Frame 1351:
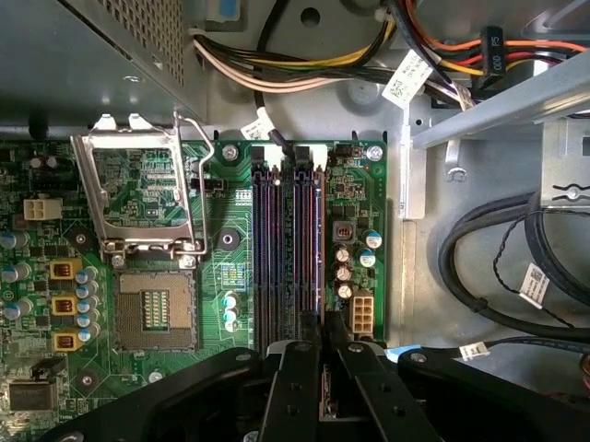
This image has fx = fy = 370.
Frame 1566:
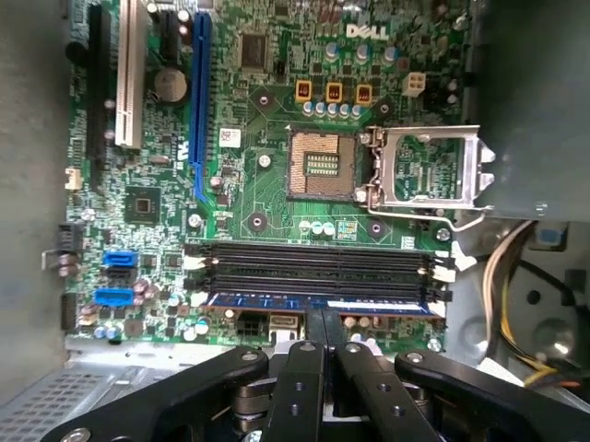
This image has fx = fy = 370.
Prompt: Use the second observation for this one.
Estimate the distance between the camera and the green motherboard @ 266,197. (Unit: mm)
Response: 227

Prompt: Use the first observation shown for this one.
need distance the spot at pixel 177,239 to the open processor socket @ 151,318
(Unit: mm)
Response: 44

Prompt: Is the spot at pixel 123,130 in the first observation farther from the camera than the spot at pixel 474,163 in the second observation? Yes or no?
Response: No.

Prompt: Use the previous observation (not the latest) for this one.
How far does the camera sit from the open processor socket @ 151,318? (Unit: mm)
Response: 186

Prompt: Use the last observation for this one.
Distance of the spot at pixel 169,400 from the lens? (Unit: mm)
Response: 88

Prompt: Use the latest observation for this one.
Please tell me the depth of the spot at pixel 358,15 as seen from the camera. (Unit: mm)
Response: 222

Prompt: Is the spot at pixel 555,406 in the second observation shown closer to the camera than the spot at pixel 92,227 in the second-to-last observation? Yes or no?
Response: Yes.

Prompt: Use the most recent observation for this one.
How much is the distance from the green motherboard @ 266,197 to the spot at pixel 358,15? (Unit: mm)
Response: 125

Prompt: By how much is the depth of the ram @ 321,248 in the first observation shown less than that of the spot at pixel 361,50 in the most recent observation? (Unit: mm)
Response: 41

